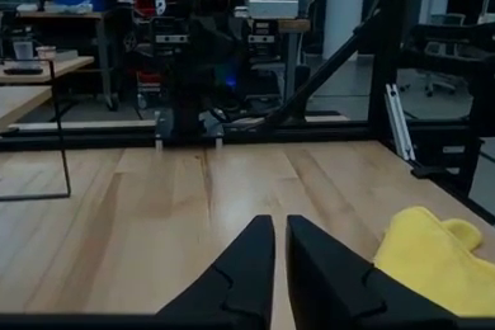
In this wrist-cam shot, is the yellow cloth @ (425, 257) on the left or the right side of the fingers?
Looks like right.
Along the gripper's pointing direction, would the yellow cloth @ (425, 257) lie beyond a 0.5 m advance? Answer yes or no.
no
